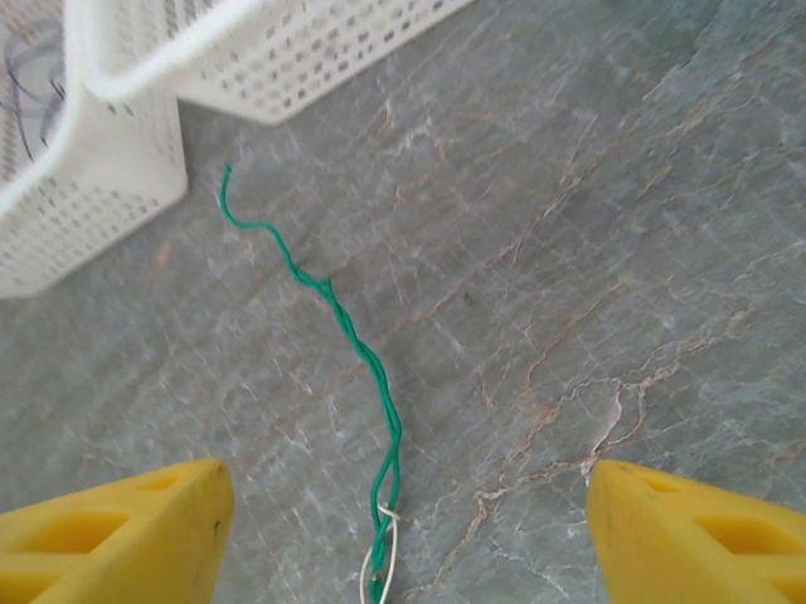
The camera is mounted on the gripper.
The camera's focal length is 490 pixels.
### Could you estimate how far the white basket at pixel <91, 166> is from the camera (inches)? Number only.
10.7

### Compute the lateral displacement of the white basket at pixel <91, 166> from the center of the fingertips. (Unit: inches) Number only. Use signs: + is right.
-7.0

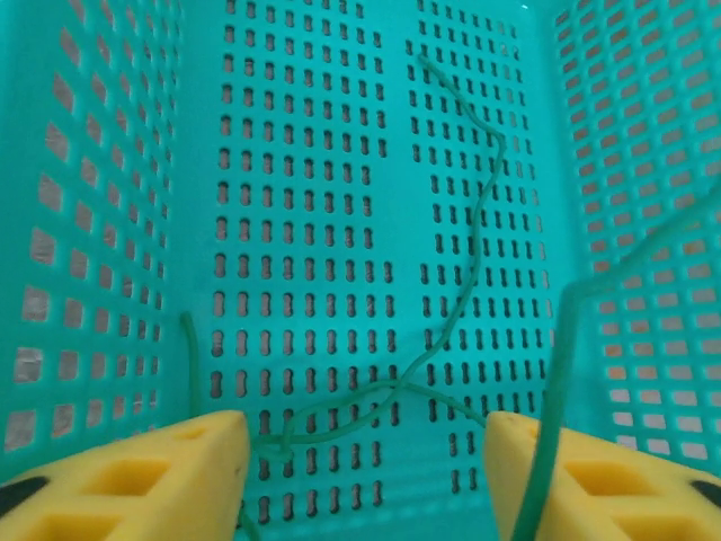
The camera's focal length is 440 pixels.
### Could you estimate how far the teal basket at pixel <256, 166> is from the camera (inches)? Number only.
7.3

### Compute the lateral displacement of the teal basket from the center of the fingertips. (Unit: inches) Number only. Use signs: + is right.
-1.8

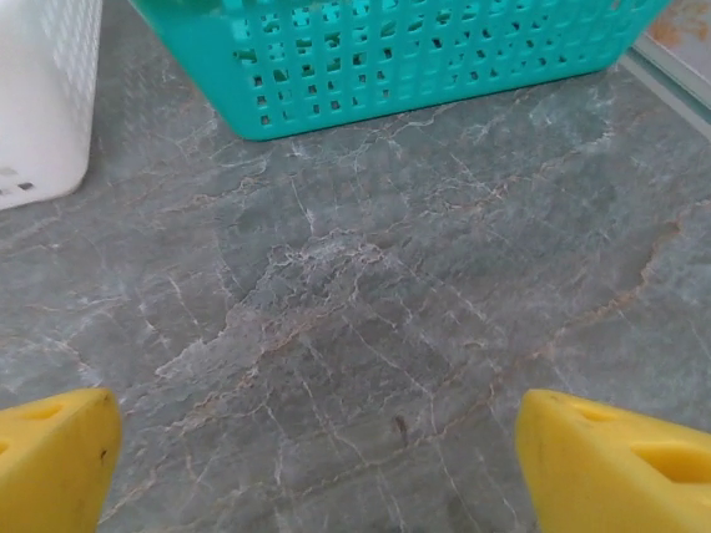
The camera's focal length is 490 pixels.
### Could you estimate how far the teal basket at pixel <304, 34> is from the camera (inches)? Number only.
6.8

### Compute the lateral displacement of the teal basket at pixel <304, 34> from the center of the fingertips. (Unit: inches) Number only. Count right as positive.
-0.2

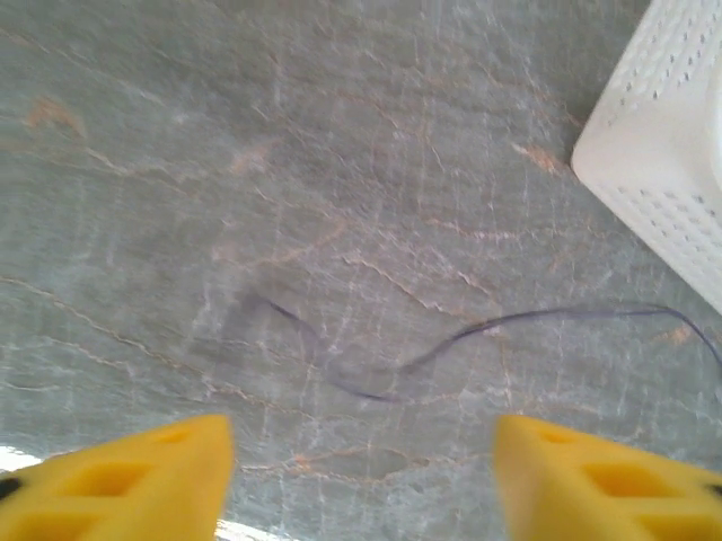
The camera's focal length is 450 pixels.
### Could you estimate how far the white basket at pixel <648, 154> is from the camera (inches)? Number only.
7.6

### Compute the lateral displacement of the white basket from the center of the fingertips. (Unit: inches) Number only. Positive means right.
4.9

